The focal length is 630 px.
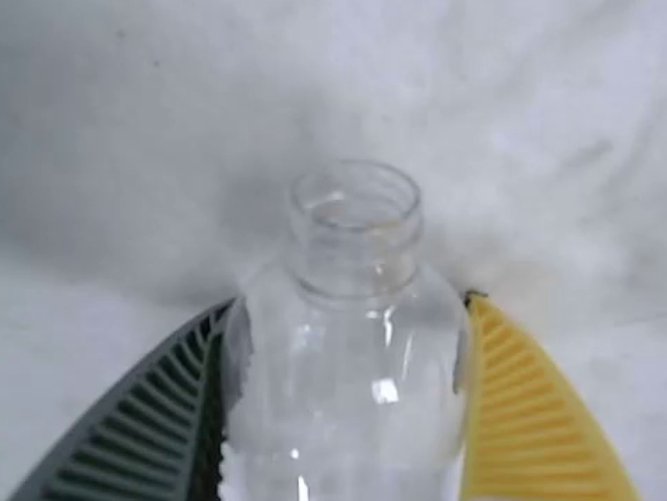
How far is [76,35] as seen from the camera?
3.64 inches

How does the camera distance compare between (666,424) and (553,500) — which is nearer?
(553,500)

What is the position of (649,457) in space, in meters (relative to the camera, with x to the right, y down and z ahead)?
(0.075, 0.049, 0.154)

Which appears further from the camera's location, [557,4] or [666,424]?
[666,424]

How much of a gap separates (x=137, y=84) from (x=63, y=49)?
1.2cm

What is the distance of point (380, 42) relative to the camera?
0.307 ft

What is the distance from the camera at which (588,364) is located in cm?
13.6

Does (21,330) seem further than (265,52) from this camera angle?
Yes

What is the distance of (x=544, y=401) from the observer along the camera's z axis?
4.90 inches

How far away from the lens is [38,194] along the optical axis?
10.8 centimetres

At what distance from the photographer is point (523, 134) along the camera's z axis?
0.338 feet

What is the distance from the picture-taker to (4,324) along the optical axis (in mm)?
126

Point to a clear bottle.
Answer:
(355, 302)

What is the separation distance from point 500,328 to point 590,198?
0.036 m

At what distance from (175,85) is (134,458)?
0.203 ft

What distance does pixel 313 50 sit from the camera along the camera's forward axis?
3.71 inches

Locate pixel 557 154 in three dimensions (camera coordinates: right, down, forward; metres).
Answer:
(0.037, -0.016, 0.105)

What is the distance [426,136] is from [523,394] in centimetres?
5.7
